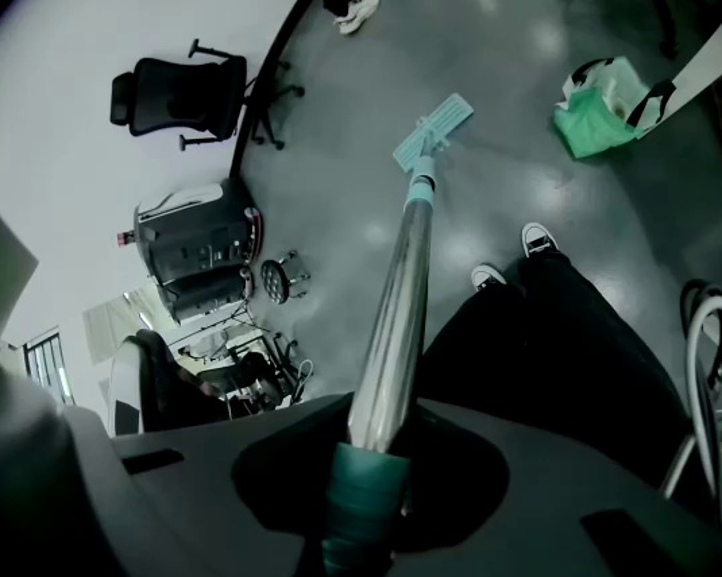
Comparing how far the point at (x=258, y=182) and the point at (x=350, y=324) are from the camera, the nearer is the point at (x=350, y=324).
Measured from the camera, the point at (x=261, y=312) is 2.56 m away.
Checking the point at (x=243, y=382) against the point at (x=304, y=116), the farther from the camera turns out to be the point at (x=243, y=382).
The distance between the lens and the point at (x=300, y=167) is 1.23 m.
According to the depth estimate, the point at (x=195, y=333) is 2.10 m from the camera.
